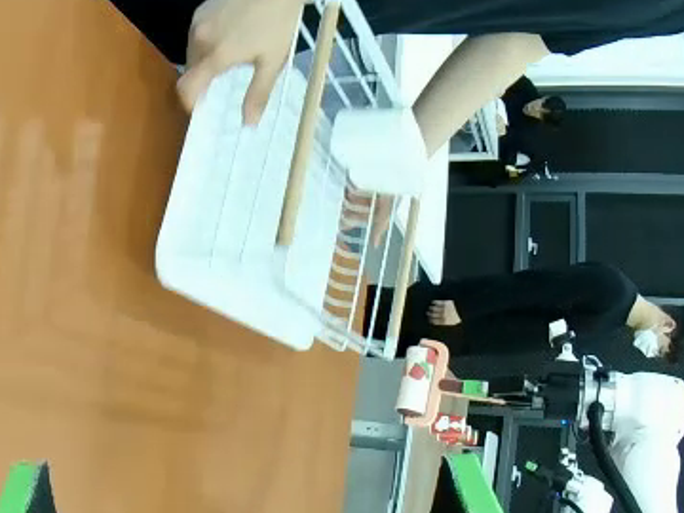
measured depth of the surface at (679,139): 393.6cm
farther item, the surface at (37,194) vs the surface at (671,417): the surface at (671,417)
farther from camera (the surface at (209,512) vs the surface at (105,95)): the surface at (209,512)
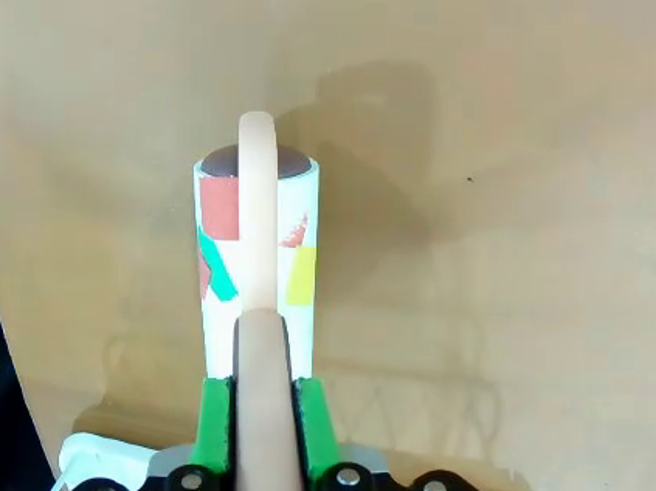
measured depth of the surface at (338,138): 23.5cm
farther item, the surface at (368,429) vs the surface at (605,48): the surface at (368,429)
farther from camera (the surface at (562,171) vs the surface at (560,490)): the surface at (560,490)
